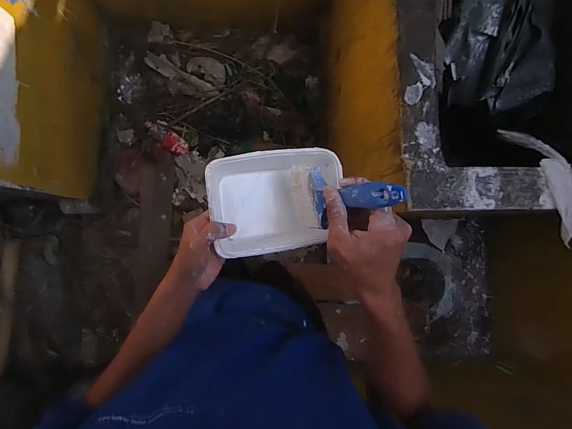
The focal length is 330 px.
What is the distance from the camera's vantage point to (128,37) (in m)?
1.40

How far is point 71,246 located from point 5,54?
0.79m

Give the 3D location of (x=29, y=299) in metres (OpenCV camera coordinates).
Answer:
(-1.091, 0.359, 1.407)

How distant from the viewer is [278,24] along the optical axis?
1404 millimetres

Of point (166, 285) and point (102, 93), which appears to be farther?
point (102, 93)

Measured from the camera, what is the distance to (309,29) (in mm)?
1378

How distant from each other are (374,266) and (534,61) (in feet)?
3.16

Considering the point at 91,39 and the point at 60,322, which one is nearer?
the point at 91,39

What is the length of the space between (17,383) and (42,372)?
9.3 centimetres

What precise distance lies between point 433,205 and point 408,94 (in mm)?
250

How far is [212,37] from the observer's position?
55.27 inches

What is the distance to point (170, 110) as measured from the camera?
4.612 ft

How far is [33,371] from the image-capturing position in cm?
142.4

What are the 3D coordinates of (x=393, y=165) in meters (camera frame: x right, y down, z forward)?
(0.249, -0.114, 0.771)

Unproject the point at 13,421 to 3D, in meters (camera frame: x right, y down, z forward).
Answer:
(-1.163, 0.882, 1.413)

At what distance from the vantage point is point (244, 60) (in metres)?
1.42

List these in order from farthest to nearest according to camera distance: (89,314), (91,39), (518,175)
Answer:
(89,314), (91,39), (518,175)

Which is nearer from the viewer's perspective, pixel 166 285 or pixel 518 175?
pixel 166 285

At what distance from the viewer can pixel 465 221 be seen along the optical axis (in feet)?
4.86

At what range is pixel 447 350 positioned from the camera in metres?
1.50

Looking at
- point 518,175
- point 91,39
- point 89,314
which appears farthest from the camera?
point 89,314

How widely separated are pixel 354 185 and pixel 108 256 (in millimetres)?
1337

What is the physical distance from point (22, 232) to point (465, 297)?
1.95 meters
